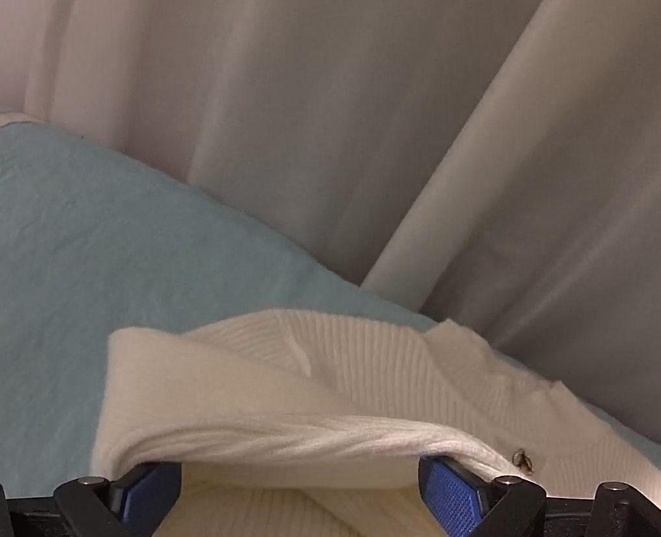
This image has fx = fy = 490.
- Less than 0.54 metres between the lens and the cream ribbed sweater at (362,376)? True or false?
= True
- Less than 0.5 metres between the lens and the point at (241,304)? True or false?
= True
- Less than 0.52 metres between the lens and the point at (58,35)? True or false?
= True
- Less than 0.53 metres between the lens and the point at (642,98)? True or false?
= True
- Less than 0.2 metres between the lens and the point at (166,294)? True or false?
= False
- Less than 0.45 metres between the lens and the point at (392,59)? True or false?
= True
